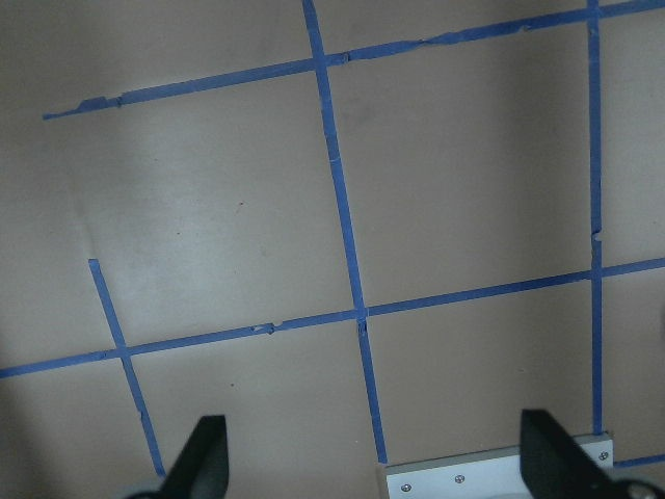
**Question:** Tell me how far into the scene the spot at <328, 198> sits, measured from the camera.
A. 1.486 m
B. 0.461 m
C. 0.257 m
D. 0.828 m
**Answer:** B

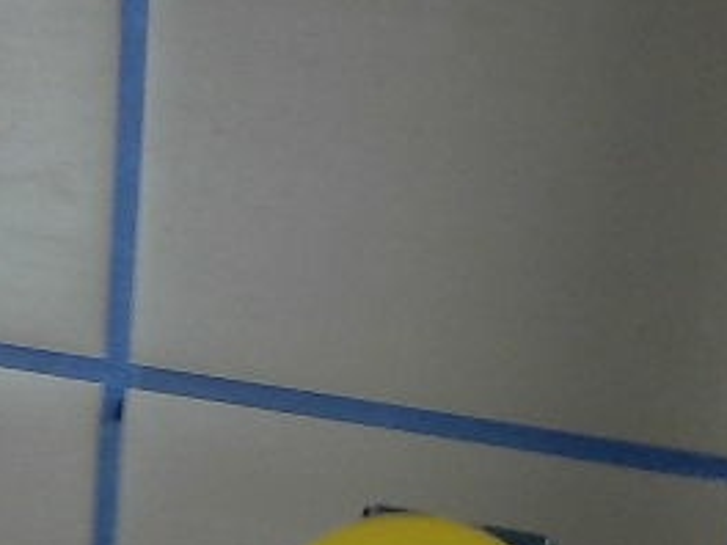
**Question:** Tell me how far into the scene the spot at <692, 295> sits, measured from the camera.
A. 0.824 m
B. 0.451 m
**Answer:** B

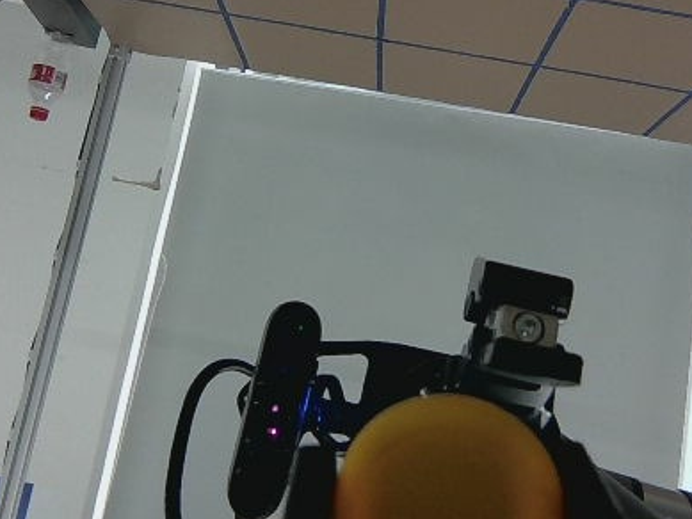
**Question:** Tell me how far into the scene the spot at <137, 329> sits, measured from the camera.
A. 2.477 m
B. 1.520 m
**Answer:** A

